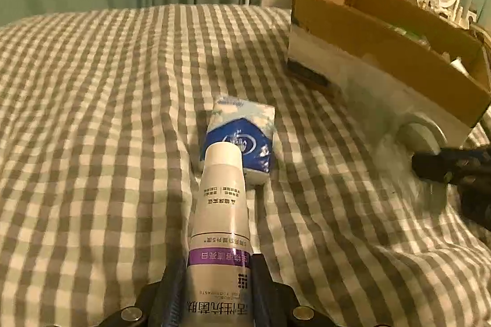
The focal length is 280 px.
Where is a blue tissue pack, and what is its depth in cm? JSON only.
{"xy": [244, 123], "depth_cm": 20.3}
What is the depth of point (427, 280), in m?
0.129
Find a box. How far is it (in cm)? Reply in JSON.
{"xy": [351, 48], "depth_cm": 20.5}
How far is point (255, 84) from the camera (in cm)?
26.4
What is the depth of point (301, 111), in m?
0.246
